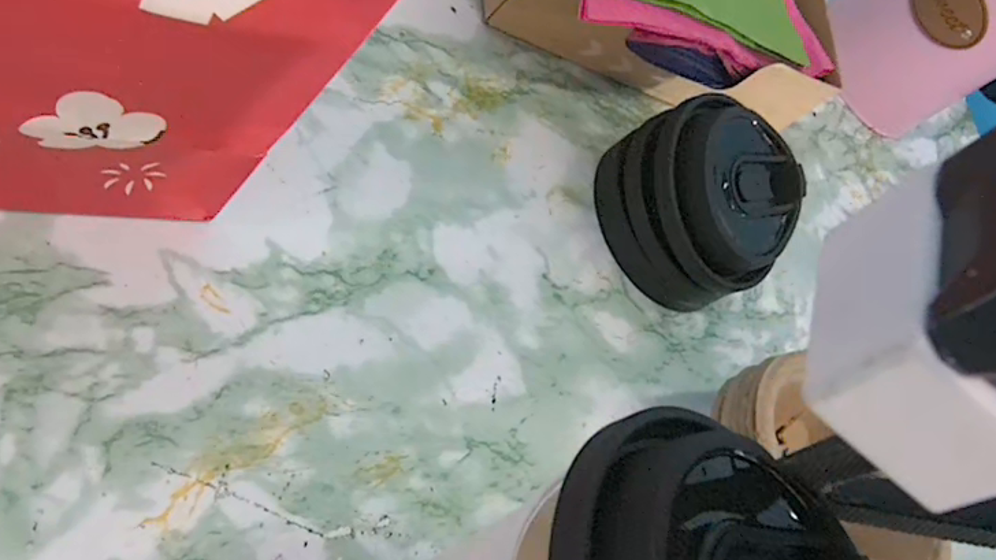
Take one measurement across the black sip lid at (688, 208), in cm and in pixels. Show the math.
Actual span ≈ 9.7 cm
Edge pixels: (610, 247), (793, 156)
Apparent span = √((793 - 610)² + (247 - 156)²) = 204 px
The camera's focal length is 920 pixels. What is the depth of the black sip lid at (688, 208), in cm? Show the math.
Depth = focal length × actual span / apparent span = 920 × 9.7 / 204 = 43.7 cm
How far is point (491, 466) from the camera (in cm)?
36.1
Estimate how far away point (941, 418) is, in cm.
11.0
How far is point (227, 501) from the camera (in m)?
0.296
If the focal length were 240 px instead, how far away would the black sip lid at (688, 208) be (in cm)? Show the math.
Depth = focal length × actual span / apparent span = 240 × 9.7 / 204 = 11.4 cm
